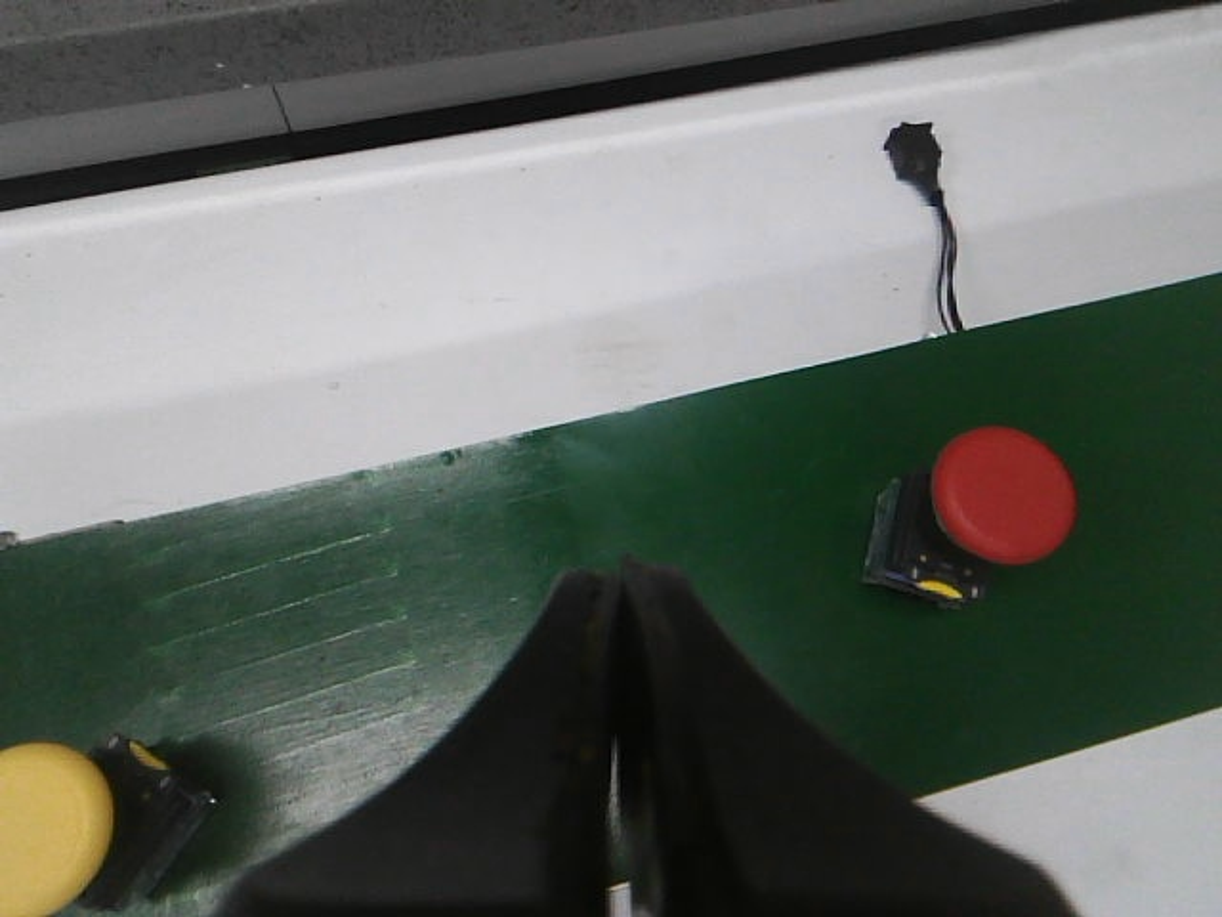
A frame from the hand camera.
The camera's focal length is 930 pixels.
the yellow button near (58, 807) depth value - 23.4 cm
object width the red-capped button near (1003, 488) - 4.0 cm
point-to-point distance the red-capped button near (1003, 488)–the yellow button near (58, 807) - 26.7 cm
